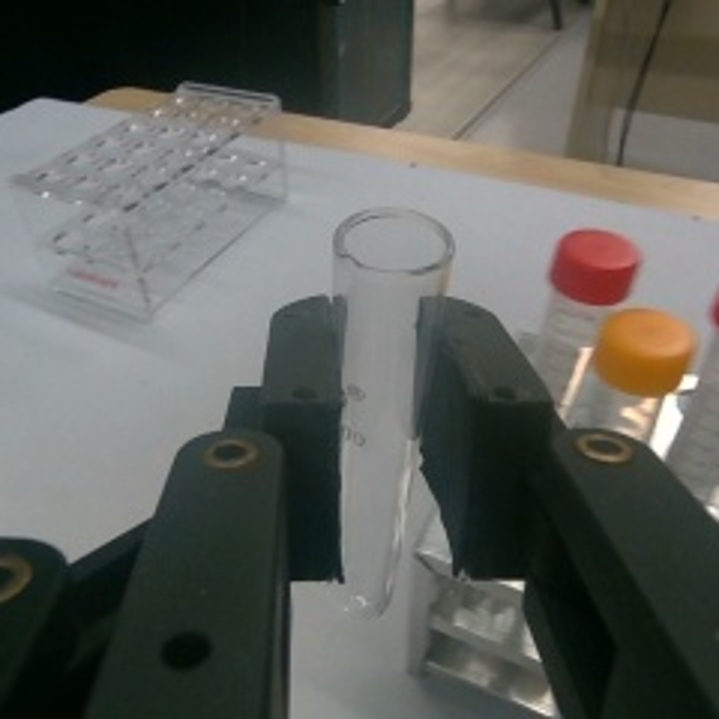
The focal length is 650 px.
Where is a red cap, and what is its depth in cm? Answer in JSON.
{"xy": [594, 259], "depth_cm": 16.2}
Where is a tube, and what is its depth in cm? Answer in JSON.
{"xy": [381, 453], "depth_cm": 9.5}
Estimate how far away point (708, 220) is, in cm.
42.8
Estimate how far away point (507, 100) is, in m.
2.434
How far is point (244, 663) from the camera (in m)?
0.047
